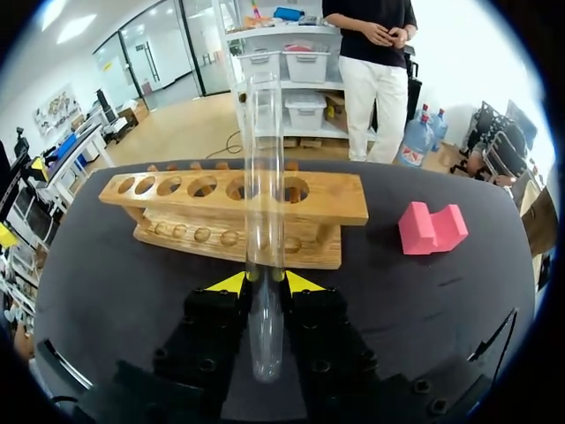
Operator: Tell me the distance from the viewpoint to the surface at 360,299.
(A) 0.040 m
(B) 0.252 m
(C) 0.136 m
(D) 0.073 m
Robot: C
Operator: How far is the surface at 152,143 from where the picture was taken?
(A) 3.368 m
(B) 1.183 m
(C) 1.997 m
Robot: C
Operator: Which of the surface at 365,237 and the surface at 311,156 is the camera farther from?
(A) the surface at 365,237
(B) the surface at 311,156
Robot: B
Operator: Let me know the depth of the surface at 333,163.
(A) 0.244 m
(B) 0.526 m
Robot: A
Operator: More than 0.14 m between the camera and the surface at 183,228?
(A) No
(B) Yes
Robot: B
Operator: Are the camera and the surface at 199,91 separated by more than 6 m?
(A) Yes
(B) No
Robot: B
